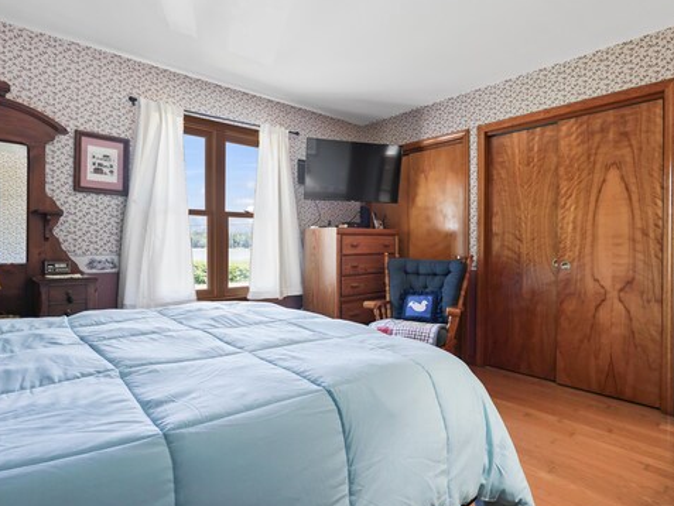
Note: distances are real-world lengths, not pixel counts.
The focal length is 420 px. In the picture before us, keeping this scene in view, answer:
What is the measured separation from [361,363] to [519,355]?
9.18ft

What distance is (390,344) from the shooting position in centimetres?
150

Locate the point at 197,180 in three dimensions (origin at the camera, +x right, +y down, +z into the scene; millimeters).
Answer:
(-1195, -623, 3520)

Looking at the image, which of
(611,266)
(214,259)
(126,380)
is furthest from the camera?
(214,259)

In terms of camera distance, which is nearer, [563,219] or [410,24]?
[410,24]

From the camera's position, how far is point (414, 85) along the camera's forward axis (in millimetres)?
3576

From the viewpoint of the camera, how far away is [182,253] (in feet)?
10.7

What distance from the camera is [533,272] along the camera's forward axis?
11.4ft

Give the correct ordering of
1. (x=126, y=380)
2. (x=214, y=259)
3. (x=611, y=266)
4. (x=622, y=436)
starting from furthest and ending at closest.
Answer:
(x=214, y=259)
(x=611, y=266)
(x=622, y=436)
(x=126, y=380)

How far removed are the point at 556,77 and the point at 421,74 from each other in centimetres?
101

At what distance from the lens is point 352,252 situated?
151 inches

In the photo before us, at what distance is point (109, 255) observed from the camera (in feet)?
9.89

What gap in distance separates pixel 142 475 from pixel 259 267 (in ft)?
10.0

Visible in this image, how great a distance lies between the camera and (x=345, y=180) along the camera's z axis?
396 cm

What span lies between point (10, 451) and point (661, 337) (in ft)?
11.1

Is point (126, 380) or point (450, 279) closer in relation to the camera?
point (126, 380)

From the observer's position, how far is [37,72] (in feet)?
8.68

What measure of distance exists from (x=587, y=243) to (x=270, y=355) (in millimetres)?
2772

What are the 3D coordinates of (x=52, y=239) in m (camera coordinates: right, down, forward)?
(-1.88, -0.09, 2.71)

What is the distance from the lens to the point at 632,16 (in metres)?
2.53

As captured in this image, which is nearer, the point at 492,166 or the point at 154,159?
the point at 154,159

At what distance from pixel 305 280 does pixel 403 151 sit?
1.66 m

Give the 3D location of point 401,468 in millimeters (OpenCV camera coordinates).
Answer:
(167, 559, 1129)
